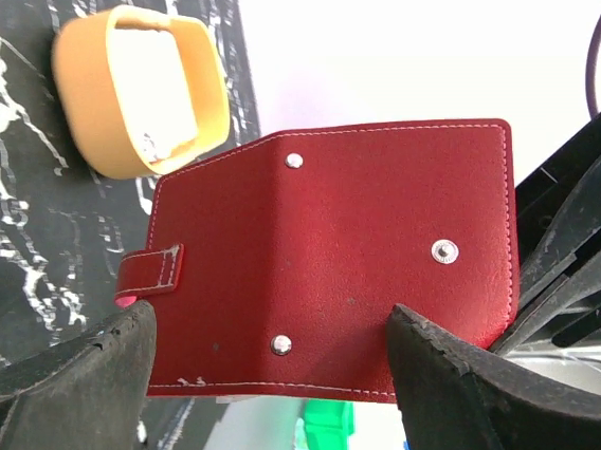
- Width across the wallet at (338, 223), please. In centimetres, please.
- roughly 10.0 cm
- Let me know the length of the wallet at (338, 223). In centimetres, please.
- roughly 15.1 cm
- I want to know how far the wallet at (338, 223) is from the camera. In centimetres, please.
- roughly 16.3 cm
